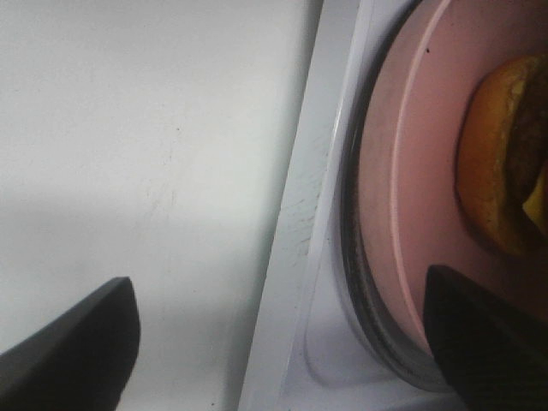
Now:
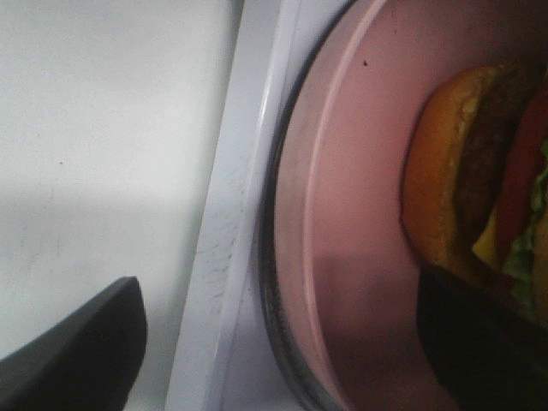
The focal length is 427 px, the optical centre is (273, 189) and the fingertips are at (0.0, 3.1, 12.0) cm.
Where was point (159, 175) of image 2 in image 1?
[249, 145]
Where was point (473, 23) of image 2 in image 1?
[516, 21]
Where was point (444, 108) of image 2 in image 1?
[495, 90]
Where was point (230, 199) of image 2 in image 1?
[314, 161]
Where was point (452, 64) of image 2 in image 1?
[498, 55]
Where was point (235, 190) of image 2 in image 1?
[319, 154]
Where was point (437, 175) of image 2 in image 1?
[490, 146]
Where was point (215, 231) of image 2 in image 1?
[299, 189]
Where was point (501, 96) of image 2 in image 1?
[545, 79]
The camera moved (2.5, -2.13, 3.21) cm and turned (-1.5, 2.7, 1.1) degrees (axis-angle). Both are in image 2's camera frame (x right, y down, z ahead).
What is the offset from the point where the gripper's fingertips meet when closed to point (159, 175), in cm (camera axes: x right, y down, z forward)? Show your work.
In image 1: (249, 145)
Lens distortion: small
Without the rotation = (249, 145) rotated by (1.5, -2.7, -1.1) degrees = (228, 134)
Shift in x = 228 − 159 = 69 px
Pixels from centre = 228 − 273 = -45 px
Depth = (focal length × move right − pixels from centre × move ahead) ÷ shift = (427 × 2.5 − (-45) × 3.21) ÷ 69 = (1067.5 − (-144.45)) ÷ 69 = 1211.95 ÷ 69 = 17.6 cm
Right of the camera = (x − centre x) × depth ÷ focal length = (159 − 273) × 17.6 ÷ 427 = -4.7 cm
Down from the camera = (y − centre y) × depth ÷ focal length = (175 − 189) × 17.6 ÷ 427 = -0.6 cm
Offset = (right, down, depth) − fingertips = (-4.7, -0.6, 17.6) − (0.0, 3.1, 12.0) = (-4.7, -3.7, 5.6) cm
Between the fingers? no
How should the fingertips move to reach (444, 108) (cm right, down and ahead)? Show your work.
In image 1: (495, 90)
Lens distortion: small
Without the rotation = (495, 90) rotated by (1.5, -2.7, -1.1) degrees = (469, 77)
Shift in y = 77 − 108 = -31 px
Pixels from centre = 77 − 189 = -112 px
Depth = (focal length × move down − pixels from centre × move ahead) ÷ shift = (427 × (-2.13) − (-112) × 3.21) ÷ (-31) = (-909.51 − (-359.52)) ÷ (-31) = -549.99 ÷ (-31) = 17.7 cm
Right of the camera = (x − centre x) × depth ÷ focal length = (444 − 273) × 17.7 ÷ 427 = 7.1 cm
Down from the camera = (y − centre y) × depth ÷ focal length = (108 − 189) × 17.7 ÷ 427 = -3.4 cm
Offset = (right, down, depth) − fingertips = (7.1, -3.4, 17.7) − (0.0, 3.1, 12.0) = (7.1, -6.5, 5.7) cm
Between the fingers? no
